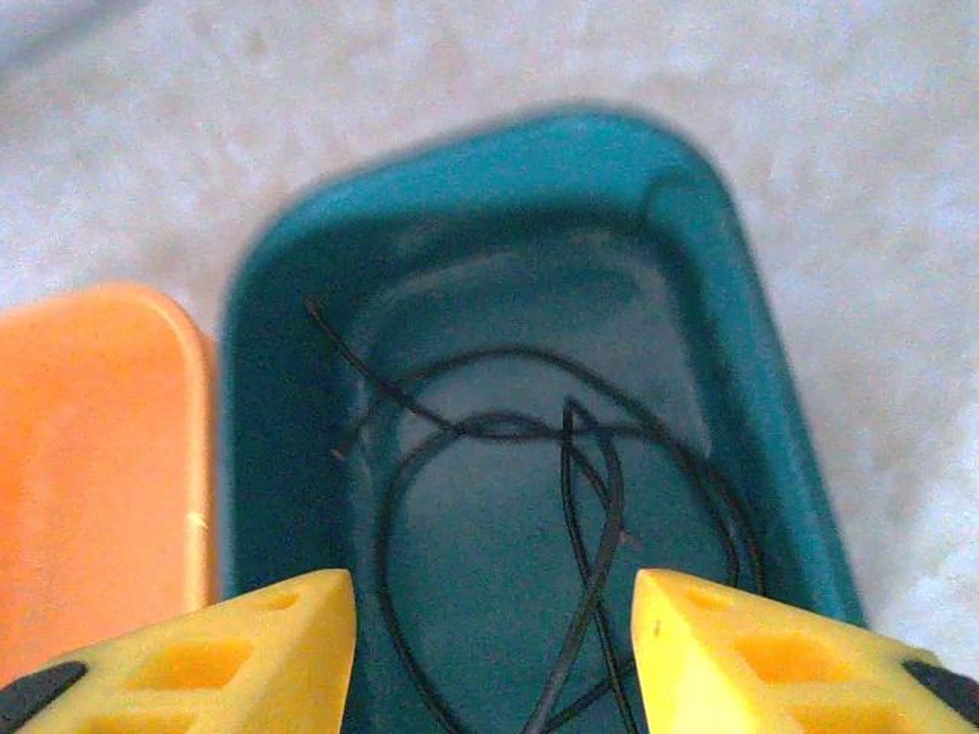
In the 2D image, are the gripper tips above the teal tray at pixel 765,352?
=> No.
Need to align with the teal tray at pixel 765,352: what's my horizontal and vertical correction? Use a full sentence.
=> Before approaching the teal tray at pixel 765,352, the arm must first move 68mm to the right and 13mm up.
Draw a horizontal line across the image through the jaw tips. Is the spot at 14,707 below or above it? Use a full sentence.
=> In the image, the spot at 14,707 is below the jaw tips.
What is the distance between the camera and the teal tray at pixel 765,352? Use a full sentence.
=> The distance from the camera to the teal tray at pixel 765,352 is 148mm.
